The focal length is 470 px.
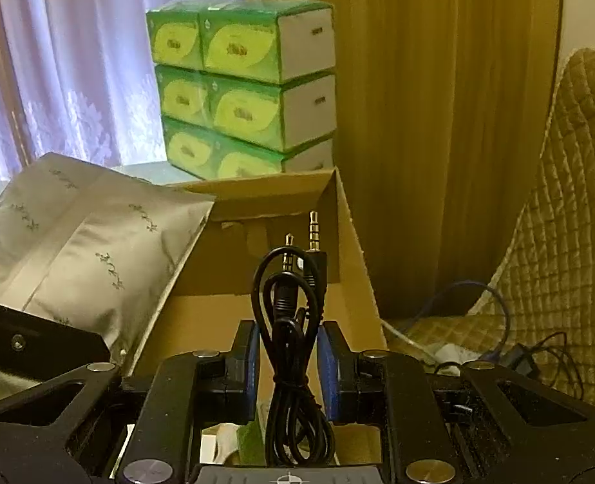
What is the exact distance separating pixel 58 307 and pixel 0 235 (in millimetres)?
35

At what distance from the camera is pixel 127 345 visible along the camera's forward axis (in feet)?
0.574

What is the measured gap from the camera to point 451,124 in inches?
30.42

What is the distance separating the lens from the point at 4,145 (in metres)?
1.479

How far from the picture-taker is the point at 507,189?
0.864 metres

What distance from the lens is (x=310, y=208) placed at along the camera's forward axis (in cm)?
43.3

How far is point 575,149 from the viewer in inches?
24.57

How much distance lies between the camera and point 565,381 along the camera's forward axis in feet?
2.083

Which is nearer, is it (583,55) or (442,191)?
(583,55)

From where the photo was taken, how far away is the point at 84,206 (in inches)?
7.21

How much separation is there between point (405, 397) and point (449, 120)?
0.765 meters

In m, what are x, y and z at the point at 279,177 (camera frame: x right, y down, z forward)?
(-0.015, -0.056, 0.417)

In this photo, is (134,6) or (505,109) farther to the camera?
(134,6)

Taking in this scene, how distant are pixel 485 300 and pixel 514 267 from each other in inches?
4.00

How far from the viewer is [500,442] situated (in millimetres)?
66

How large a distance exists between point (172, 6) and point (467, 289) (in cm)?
77.2

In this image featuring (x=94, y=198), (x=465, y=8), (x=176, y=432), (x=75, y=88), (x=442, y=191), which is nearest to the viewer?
(x=176, y=432)

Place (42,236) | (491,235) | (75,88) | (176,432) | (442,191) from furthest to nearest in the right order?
(75,88) > (491,235) > (442,191) > (42,236) > (176,432)

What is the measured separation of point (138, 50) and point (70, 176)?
144.5 cm

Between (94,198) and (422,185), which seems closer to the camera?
(94,198)

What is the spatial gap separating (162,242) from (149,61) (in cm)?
145.1

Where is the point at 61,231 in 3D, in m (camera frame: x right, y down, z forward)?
(-0.091, -0.003, 0.171)

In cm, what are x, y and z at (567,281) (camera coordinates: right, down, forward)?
(41.1, 6.4, 65.3)
